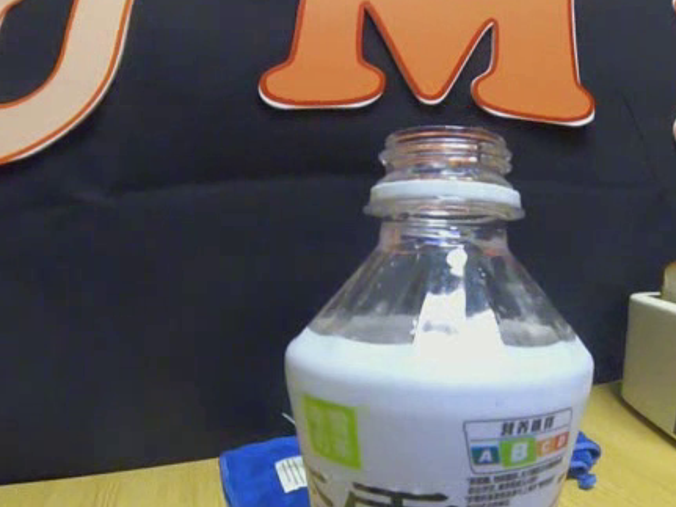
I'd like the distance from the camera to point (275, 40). About 52.2 centimeters.
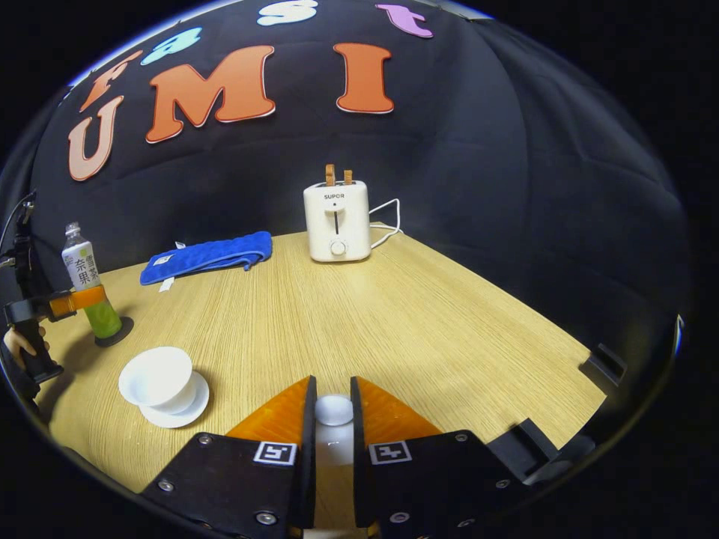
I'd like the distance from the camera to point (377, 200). About 79.3 centimeters.
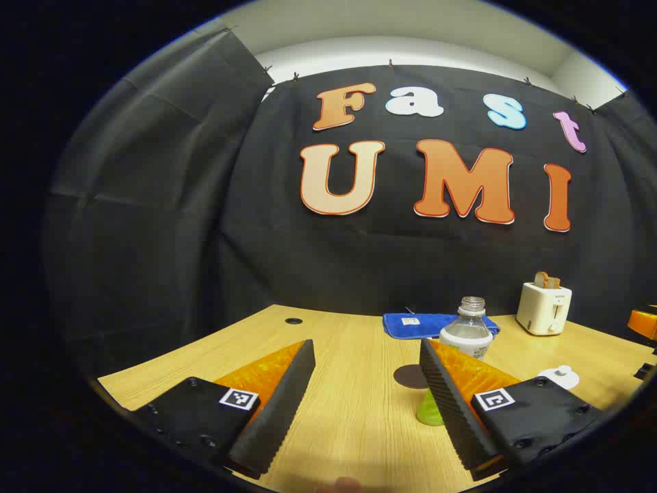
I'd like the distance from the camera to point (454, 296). About 58.0 centimeters.
